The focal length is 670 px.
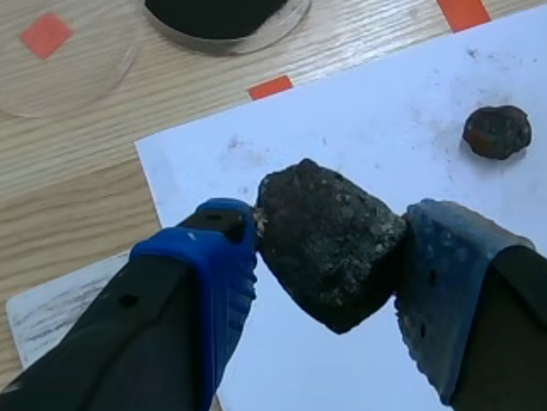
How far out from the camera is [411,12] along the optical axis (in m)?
0.323

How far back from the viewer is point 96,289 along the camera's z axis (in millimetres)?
268

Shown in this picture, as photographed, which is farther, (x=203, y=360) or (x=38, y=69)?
(x=38, y=69)

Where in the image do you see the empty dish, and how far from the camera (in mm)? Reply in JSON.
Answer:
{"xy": [45, 34], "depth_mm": 329}

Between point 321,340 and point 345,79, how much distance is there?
0.120 metres

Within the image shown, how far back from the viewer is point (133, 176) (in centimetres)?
30.0

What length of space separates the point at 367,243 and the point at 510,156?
177 millimetres

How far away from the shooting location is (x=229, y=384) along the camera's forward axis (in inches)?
9.98

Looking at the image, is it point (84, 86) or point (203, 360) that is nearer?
point (203, 360)

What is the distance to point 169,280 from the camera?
0.110 m

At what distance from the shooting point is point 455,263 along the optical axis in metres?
0.122

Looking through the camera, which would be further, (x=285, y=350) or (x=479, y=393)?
(x=285, y=350)

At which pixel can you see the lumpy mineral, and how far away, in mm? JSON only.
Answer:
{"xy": [324, 234], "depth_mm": 139}

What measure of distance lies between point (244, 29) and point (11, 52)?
114 millimetres

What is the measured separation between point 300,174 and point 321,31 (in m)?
0.194

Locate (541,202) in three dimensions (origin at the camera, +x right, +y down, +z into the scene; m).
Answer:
(0.113, -0.001, 0.284)

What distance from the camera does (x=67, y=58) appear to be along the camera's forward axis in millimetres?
324

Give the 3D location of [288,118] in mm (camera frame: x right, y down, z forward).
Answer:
(7, -39, 303)

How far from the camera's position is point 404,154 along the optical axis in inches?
11.49
